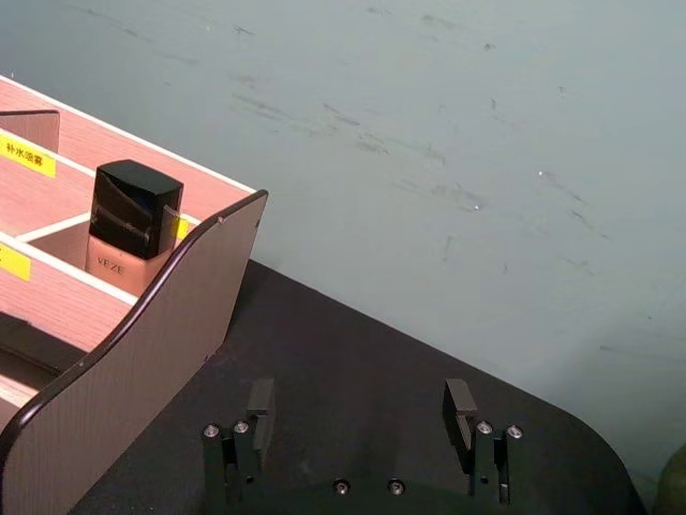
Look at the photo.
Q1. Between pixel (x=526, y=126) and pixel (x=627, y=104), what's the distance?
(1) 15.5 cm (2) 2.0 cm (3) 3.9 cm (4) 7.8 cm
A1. 4

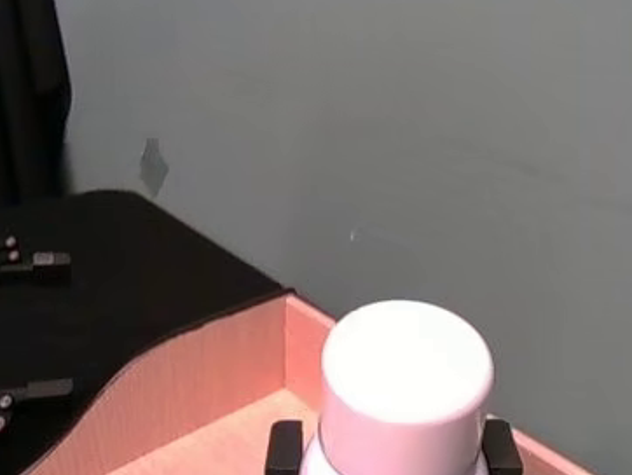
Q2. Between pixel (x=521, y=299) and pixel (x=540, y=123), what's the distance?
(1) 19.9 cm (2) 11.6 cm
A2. 2

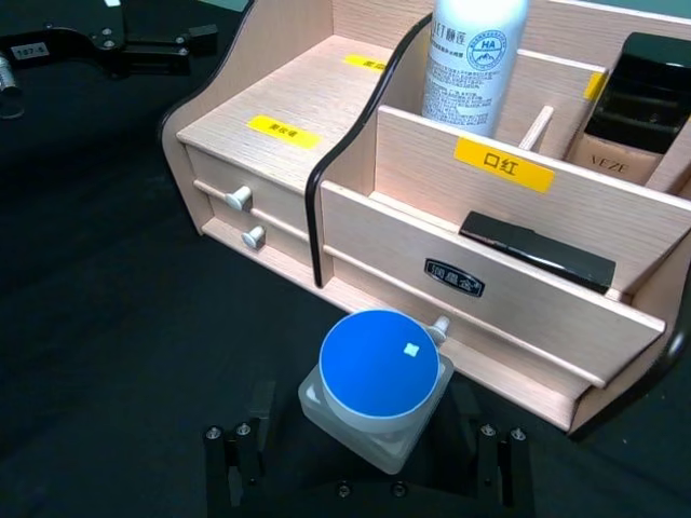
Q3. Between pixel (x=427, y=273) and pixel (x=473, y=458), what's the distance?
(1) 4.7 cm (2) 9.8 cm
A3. 2

